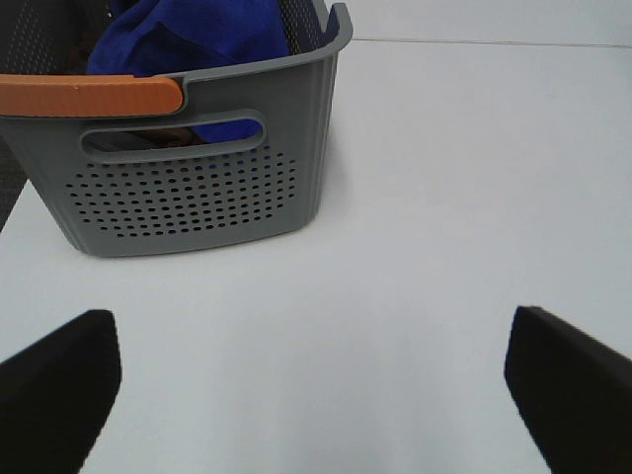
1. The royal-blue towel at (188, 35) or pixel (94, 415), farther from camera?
It's the royal-blue towel at (188, 35).
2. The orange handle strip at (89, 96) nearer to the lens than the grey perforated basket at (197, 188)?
yes
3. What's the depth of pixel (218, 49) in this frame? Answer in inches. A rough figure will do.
19 inches from the camera.
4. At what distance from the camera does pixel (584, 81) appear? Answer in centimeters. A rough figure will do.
It's about 65 centimeters away.
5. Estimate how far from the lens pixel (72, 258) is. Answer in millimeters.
About 438 millimeters.
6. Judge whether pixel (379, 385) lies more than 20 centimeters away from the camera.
yes
